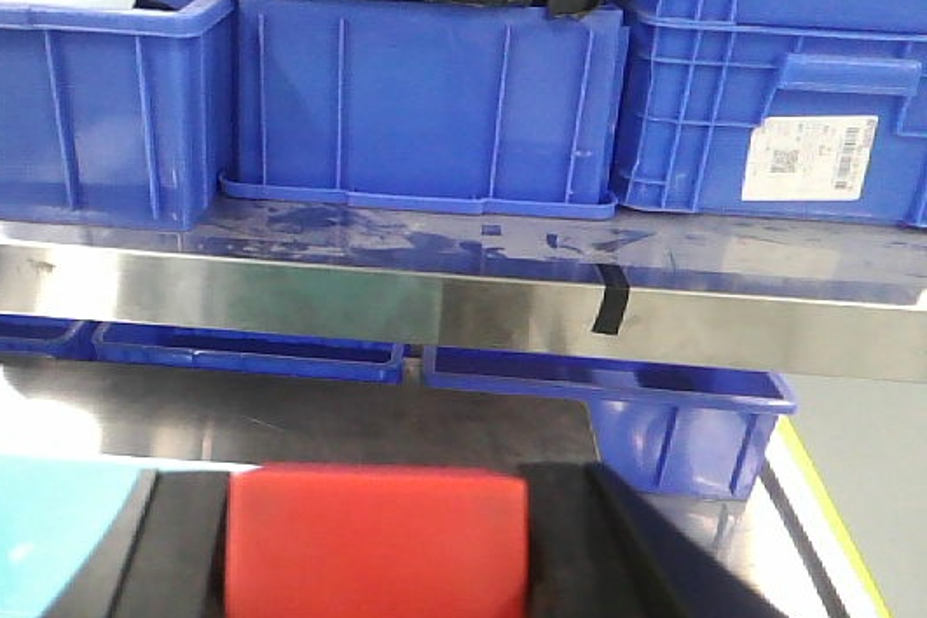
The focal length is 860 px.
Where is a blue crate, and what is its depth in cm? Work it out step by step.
Location: (377, 103)
Edges: (238, 97), (615, 113)
Apparent size = sqrt((615 - 238)**2 + (113 - 97)**2) = 377 px
Actual size ~ 32.2 cm
Depth = focal length * actual size / apparent size = 860 * 32.2 / 377 = 73.5 cm
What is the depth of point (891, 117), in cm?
72.8
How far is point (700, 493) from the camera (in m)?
1.220
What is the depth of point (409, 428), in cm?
61.1
